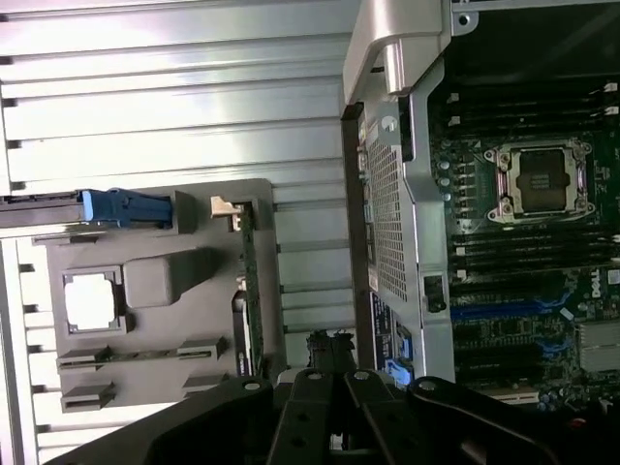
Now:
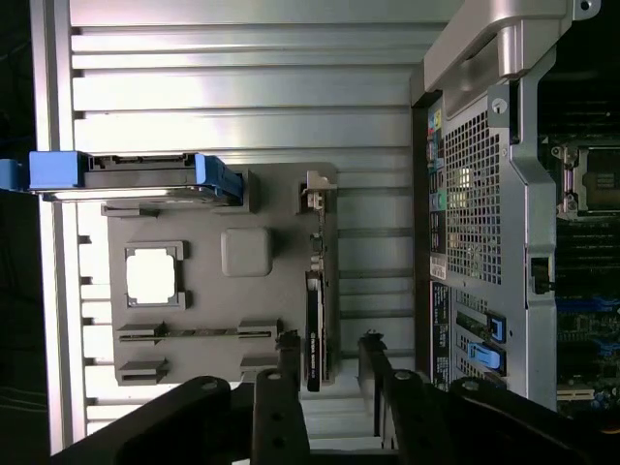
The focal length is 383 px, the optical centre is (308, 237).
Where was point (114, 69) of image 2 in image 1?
[45, 96]
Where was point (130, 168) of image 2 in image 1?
[23, 207]
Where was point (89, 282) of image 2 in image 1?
[34, 310]
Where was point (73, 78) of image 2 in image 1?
[4, 108]
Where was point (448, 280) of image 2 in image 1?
[379, 292]
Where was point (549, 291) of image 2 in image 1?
[443, 309]
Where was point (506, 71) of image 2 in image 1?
[392, 89]
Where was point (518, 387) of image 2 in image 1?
hidden
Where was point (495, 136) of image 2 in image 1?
[394, 152]
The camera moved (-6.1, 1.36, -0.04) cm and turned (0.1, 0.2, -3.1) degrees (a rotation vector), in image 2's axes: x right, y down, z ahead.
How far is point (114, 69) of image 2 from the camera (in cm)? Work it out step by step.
In image 1: (45, 96)
Lens distortion: small
With the camera's turn undone = (45, 96) rotated by (-0.1, -0.2, 3.1) degrees = (51, 82)
Shift in x = 51 - 114 = -63 px
Pixels from centre = 51 - 308 = -257 px
Depth = (focal length * move right - pixels from centre * move ahead) / shift = (383 * (-6.1) - (-257) * (-0.04)) / (-63) = (-2336.3 - 10.28) / (-63) = -2346.58 / (-63) = 37.2 cm
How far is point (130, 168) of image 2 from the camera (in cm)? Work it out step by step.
In image 1: (23, 207)
Lens distortion: small
With the camera's turn undone = (23, 207) rotated by (-0.1, -0.2, 3.1) degrees = (23, 192)
Shift in x = 23 - 130 = -107 px
Pixels from centre = 23 - 308 = -285 px
Depth = (focal length * move right - pixels from centre * move ahead) / shift = (383 * (-6.1) - (-285) * (-0.04)) / (-107) = (-2336.3 - 11.4) / (-107) = -2347.7 / (-107) = 21.9 cm
